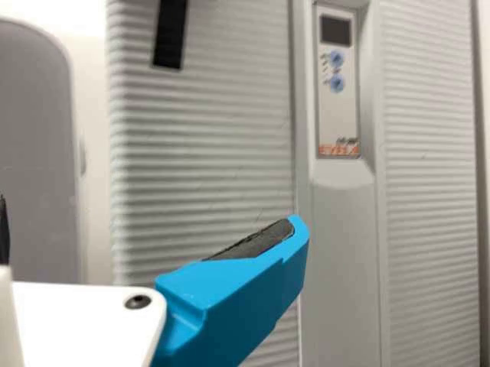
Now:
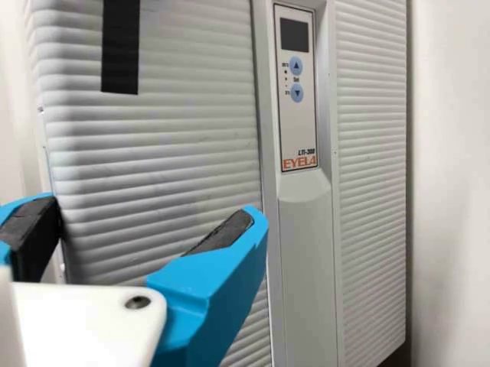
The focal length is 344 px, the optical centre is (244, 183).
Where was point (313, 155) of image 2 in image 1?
[354, 145]
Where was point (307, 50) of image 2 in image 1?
[349, 45]
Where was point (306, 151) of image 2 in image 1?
[346, 141]
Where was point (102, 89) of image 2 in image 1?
[151, 64]
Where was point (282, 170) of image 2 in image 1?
[318, 156]
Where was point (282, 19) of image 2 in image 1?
[322, 16]
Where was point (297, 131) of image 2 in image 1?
[336, 119]
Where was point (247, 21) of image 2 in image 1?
[285, 16]
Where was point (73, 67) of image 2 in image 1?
[131, 47]
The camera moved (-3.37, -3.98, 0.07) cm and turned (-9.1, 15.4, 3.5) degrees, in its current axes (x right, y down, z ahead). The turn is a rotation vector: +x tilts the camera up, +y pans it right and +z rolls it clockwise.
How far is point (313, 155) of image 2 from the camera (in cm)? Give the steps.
Match in image 1: (354, 145)
Lens distortion: small
With the camera's turn undone = (354, 145) rotated by (9.1, -15.4, -3.5) degrees = (256, 87)
Shift in y = 87 - 155 = -68 px
Pixels from centre = 87 - 183 = -96 px
Depth = (focal length * move down - pixels from centre * move ahead) / shift = (344 * (-3.98) - (-96) * 0.07) / (-68) = (-1369.12 - (-6.72)) / (-68) = -1362.4 / (-68) = 20.0 cm
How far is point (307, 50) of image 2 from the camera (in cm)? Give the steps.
Match in image 1: (349, 45)
Lens distortion: small
With the camera's turn undone = (349, 45) rotated by (9.1, -15.4, -3.5) degrees = (247, -20)
Shift in y = -20 - 50 = -70 px
Pixels from centre = -20 - 183 = -203 px
Depth = (focal length * move down - pixels from centre * move ahead) / shift = (344 * (-3.98) - (-203) * 0.07) / (-70) = (-1369.12 - (-14.21)) / (-70) = -1354.91 / (-70) = 19.4 cm
